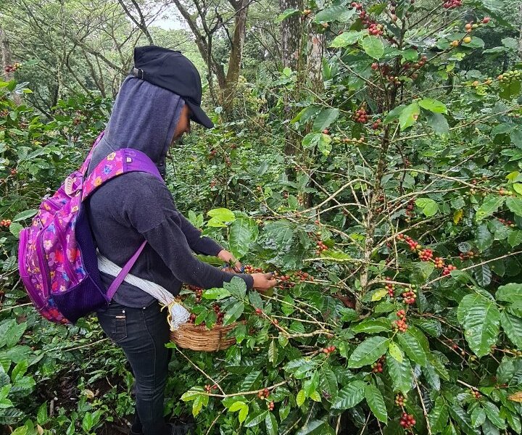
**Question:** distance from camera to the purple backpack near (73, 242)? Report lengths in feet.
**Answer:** About 5 feet.

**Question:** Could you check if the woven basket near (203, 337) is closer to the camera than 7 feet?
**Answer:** yes

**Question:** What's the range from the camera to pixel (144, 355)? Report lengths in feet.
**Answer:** Pixel (144, 355) sits about 6 feet away.

